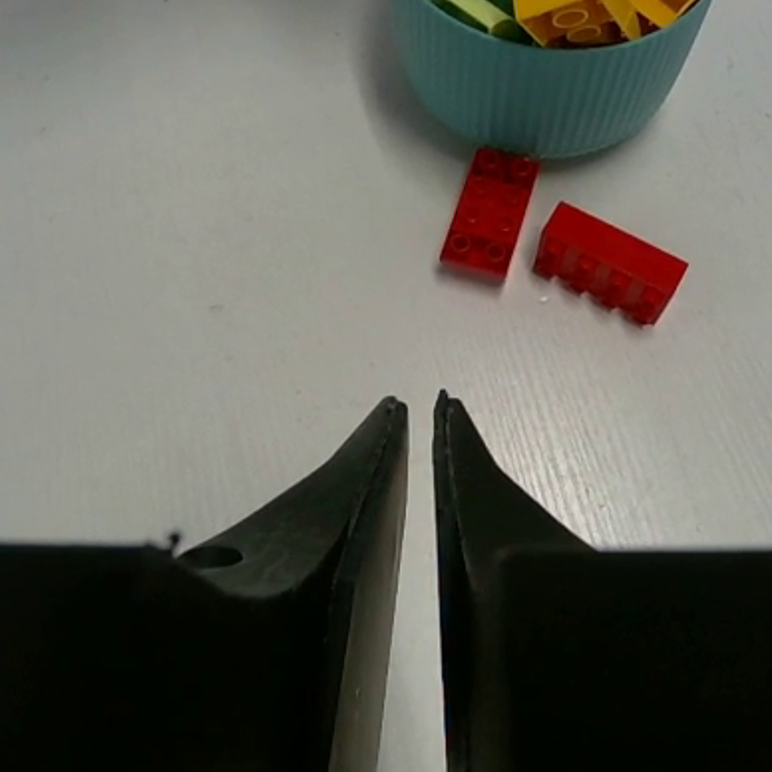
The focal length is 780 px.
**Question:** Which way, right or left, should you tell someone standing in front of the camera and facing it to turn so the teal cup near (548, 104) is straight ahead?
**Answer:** left

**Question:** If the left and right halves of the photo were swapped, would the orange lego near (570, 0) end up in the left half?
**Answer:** yes

